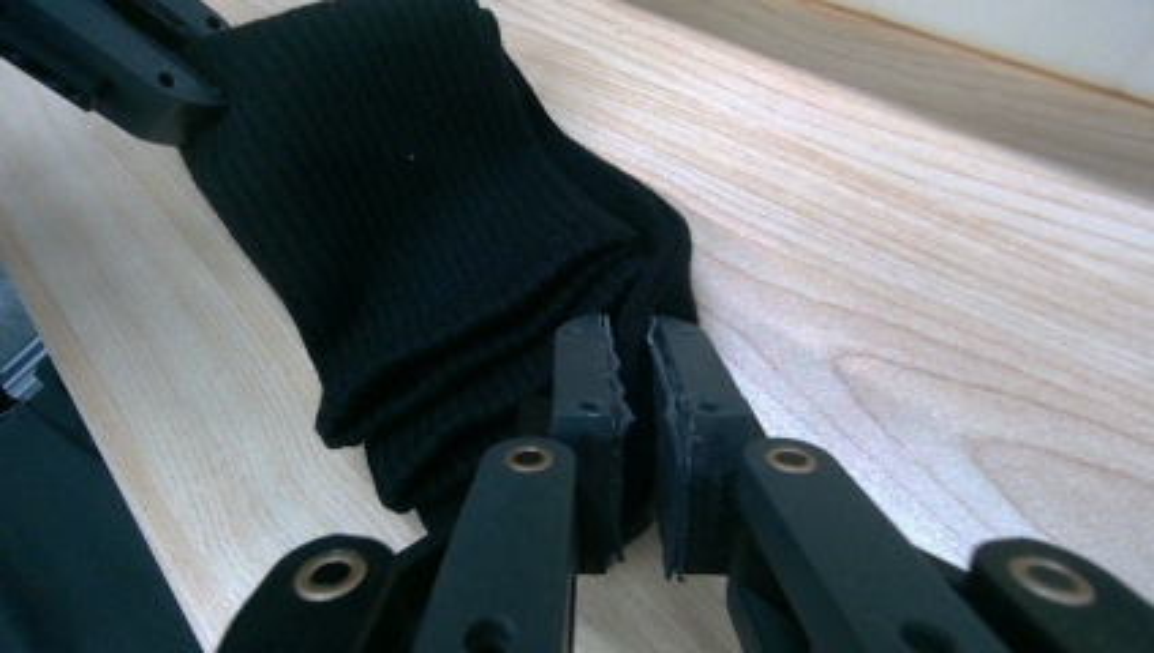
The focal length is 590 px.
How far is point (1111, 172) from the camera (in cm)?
12.4
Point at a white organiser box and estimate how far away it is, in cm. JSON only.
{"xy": [1084, 39], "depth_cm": 12.5}
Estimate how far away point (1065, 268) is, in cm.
11.7
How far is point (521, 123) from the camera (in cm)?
13.7
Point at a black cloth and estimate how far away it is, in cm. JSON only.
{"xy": [439, 229], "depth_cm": 12.6}
